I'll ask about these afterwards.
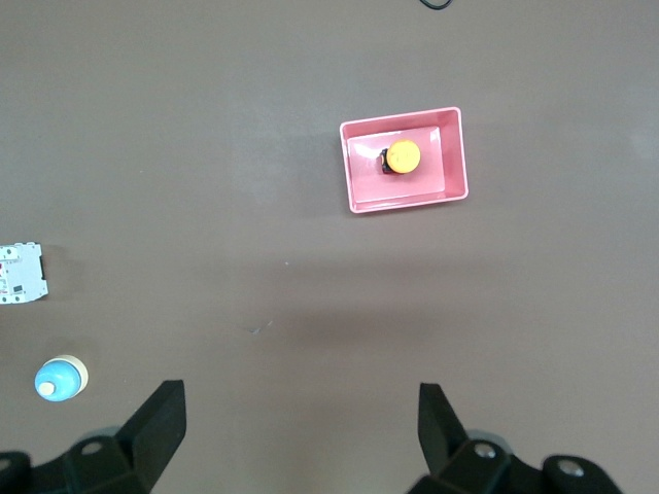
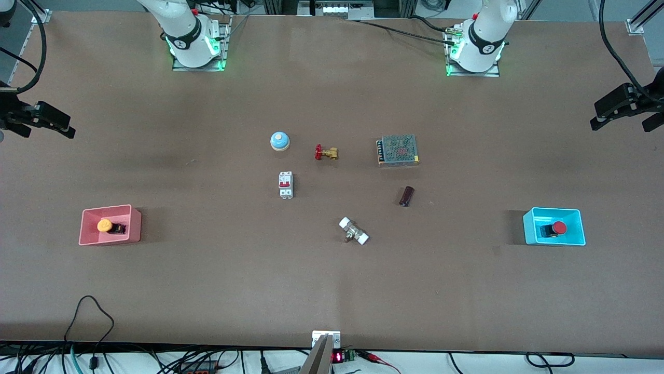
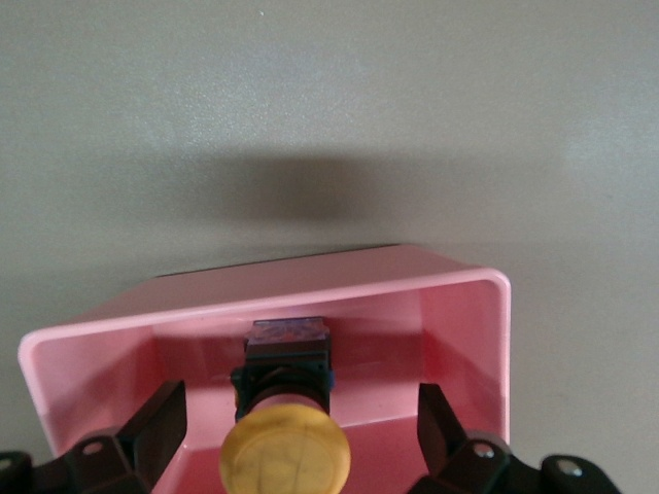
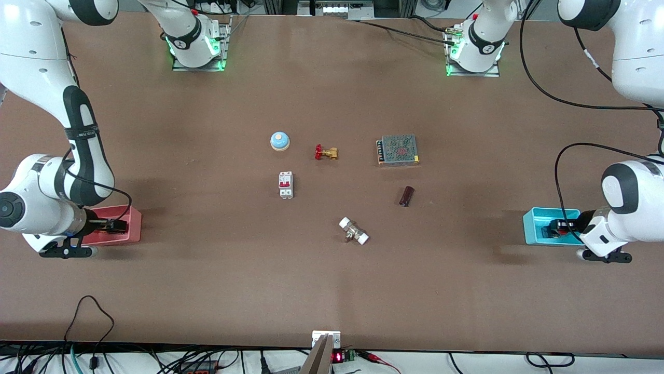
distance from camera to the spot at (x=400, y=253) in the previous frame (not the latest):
16.3 cm.
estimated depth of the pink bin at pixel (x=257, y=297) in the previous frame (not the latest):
11.5 cm.
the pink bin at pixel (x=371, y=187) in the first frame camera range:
54.5 cm.
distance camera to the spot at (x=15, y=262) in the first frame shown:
51.9 cm.
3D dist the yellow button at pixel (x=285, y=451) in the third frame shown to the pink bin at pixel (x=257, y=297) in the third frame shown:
4.3 cm.
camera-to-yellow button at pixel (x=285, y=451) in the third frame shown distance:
10.8 cm.
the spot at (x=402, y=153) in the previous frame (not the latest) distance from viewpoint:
17.6 cm.
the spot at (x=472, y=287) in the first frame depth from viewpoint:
56.5 cm.
